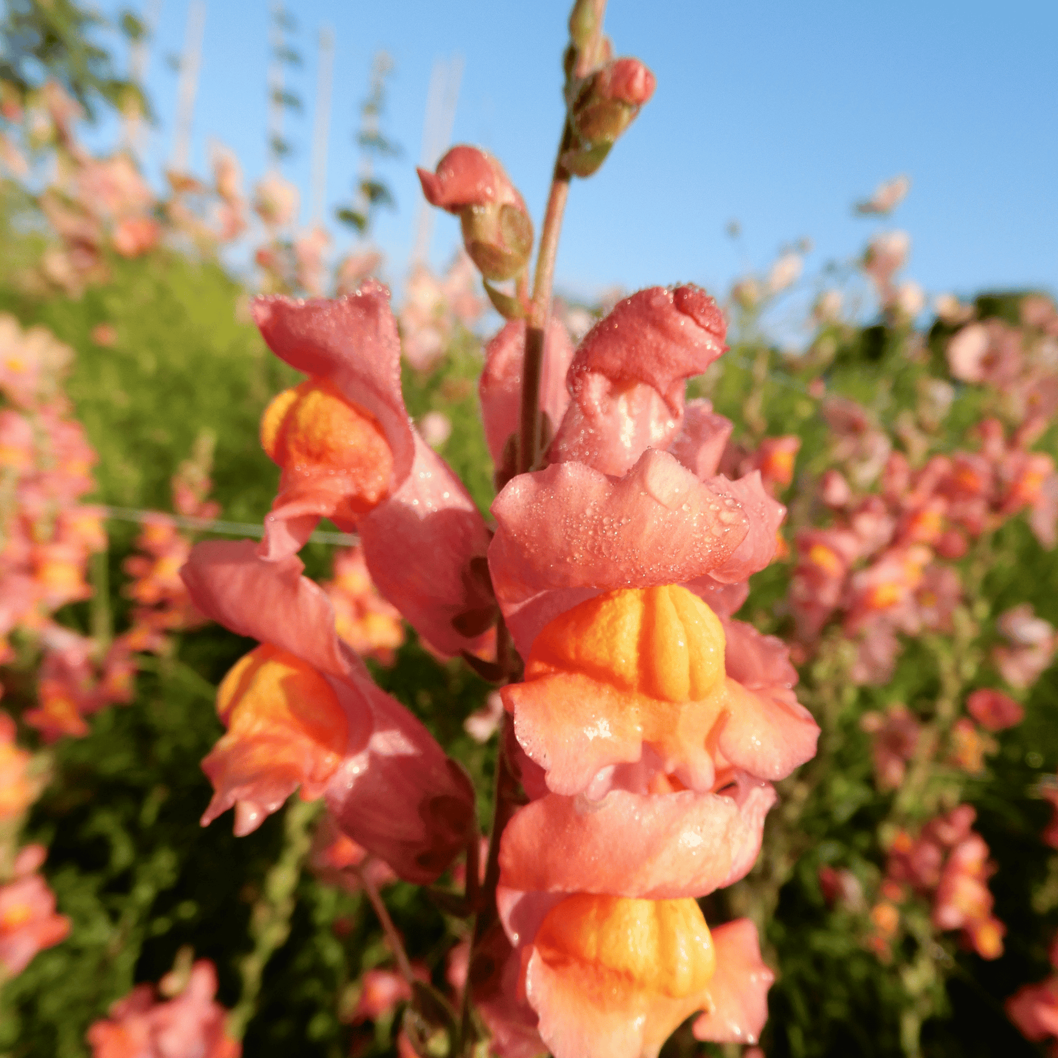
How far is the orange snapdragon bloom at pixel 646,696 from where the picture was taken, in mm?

About 93 millimetres from the camera.

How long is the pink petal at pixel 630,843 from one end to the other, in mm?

It's about 24 millimetres long.

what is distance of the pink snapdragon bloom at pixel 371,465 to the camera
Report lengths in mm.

Estimated at 111 millimetres.

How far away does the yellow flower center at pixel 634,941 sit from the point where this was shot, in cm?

The depth is 9.5 centimetres.

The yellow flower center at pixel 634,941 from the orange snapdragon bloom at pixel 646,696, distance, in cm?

About 2.4 centimetres.

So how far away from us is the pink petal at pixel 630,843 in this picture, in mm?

It's about 92 millimetres away.

